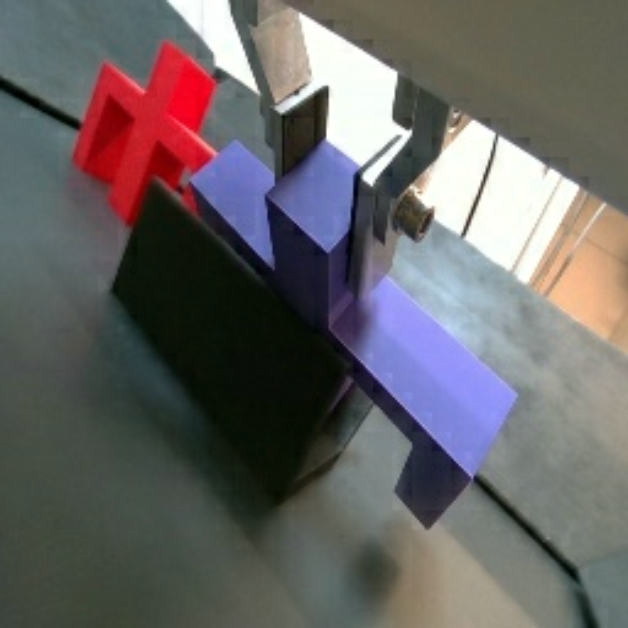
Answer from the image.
I'd like the distance from the camera to pixel (609,494). (in centimetres) Answer in a sentence.
Pixel (609,494) sits about 32 cm away.
Range to pixel (543,491)? (in centimetres) Answer in a sentence.
Its depth is about 32 cm.
Estimate the camera's range to pixel (506,170). (in centimetres) Tell me briefly.
Depth: 57 cm.
How much distance separates the camera from pixel (612,329)? (in centimetres) Tell me briefly.
Close to 166 cm.
closest to cam between pixel (364,572) and pixel (432,290)? Answer in a sentence.
I'd say pixel (364,572).
Tell me how far it is between pixel (432,290) and pixel (506,170). (in centimetres) Answer in a sentence.
My estimate is 27 cm.
What depth does the camera see pixel (217,462) at? (in centimetres) Answer in a sentence.
It's about 14 cm away.
How far is pixel (612,329) from pixel (543,491)? (in centimetres) Tell me briefly.
Close to 176 cm.
